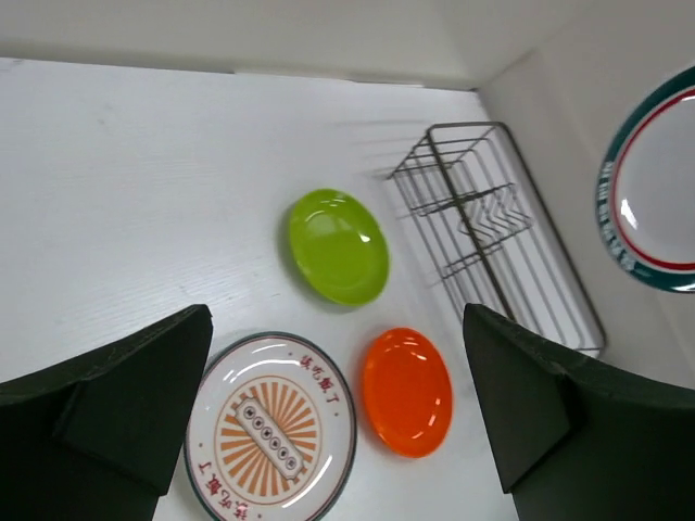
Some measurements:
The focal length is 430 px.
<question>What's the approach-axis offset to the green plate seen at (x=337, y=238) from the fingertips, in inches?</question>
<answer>10.9</answer>
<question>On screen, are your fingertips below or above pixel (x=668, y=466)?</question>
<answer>above</answer>
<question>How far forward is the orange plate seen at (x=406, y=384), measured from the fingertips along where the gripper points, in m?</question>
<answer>0.133</answer>
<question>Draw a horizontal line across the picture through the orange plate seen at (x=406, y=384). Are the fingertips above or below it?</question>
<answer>above</answer>
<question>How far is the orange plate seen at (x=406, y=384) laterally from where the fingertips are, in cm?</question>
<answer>right by 7.5</answer>
